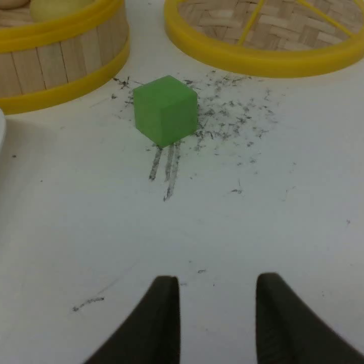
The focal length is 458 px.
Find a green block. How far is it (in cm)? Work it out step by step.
Location: (164, 109)
Endpoints: (163, 76), (169, 146)
Apparent size = √((169 - 163)² + (146 - 76)²) = 70 px
Physical size ≈ 5.1 cm
Distance = focal length × physical size / apparent size = 458 × 5.1 / 70 = 33.4 cm
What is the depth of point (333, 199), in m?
0.30
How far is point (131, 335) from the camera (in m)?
0.09
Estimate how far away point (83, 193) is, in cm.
30.2
